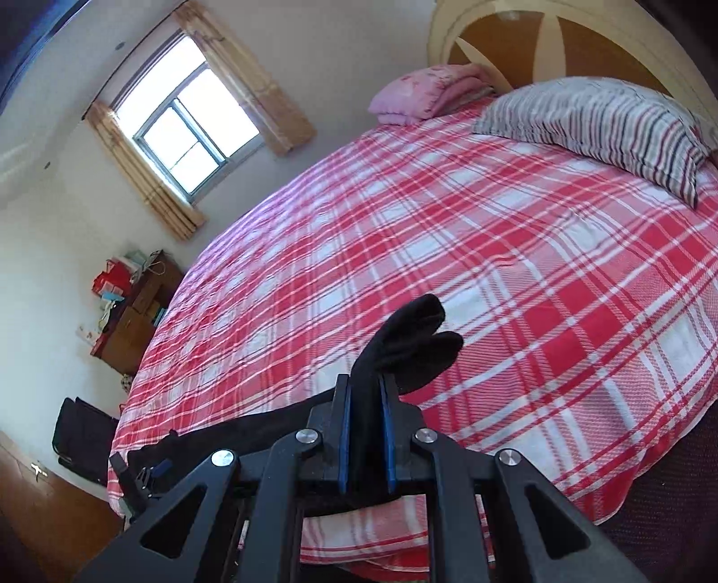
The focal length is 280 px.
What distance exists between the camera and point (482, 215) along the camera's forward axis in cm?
36.9

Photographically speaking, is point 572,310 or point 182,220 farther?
point 182,220

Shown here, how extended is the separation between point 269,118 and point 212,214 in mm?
1055

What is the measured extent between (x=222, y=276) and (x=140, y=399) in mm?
531

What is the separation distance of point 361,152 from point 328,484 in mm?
1161

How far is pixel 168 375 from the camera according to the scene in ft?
2.143

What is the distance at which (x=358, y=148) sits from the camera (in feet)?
3.579

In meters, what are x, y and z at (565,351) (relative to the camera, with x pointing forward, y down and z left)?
(0.164, 0.032, -0.153)

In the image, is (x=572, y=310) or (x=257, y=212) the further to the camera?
(x=257, y=212)

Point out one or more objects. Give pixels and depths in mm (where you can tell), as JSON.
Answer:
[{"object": "striped pillow", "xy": [605, 120]}, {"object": "bedspread", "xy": [493, 269], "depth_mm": 269}, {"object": "pants", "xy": [404, 345]}, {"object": "dresser", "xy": [134, 313], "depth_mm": 1718}, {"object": "headboard", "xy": [493, 41]}]

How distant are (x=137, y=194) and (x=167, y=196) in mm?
434

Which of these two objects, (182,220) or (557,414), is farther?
(182,220)

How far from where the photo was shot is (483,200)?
39.5 centimetres

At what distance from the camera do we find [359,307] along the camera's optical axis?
0.383 m

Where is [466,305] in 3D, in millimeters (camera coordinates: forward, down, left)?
(263, -4, -105)

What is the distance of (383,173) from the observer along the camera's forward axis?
0.705 m

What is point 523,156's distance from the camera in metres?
0.413

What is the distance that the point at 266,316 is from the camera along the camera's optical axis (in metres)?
0.527
